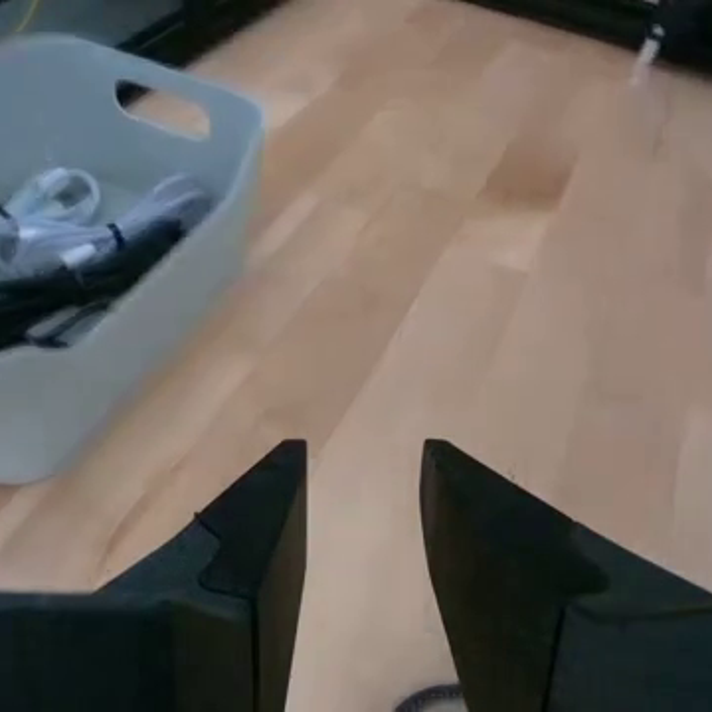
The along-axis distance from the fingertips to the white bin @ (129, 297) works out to 148 mm.
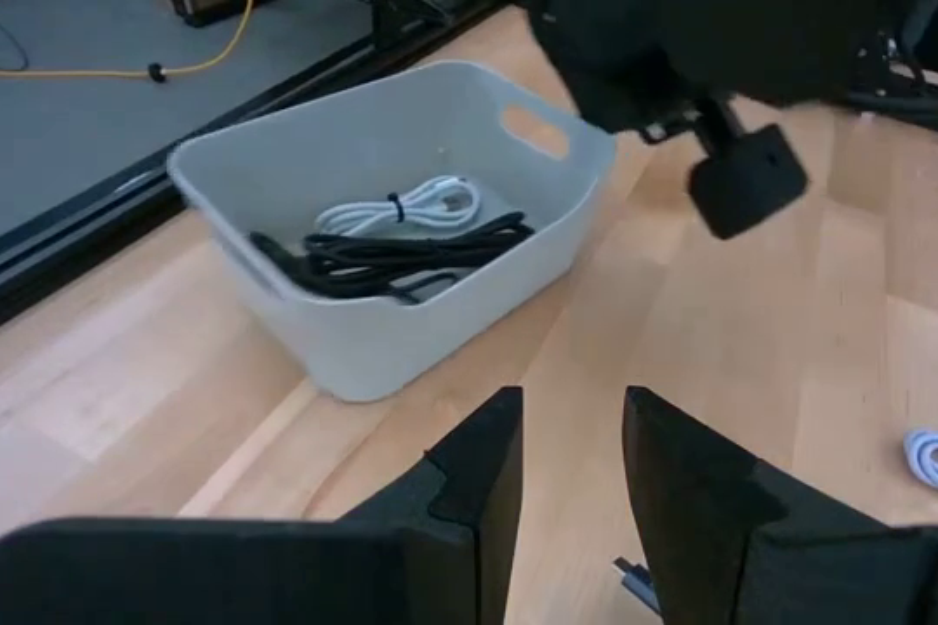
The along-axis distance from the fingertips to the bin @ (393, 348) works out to 146 mm.
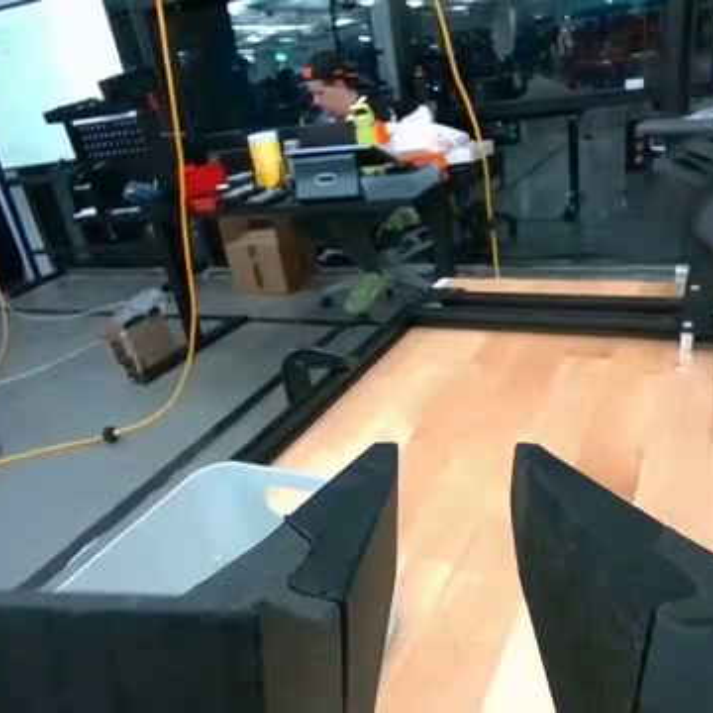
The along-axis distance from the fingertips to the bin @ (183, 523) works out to 270 mm.
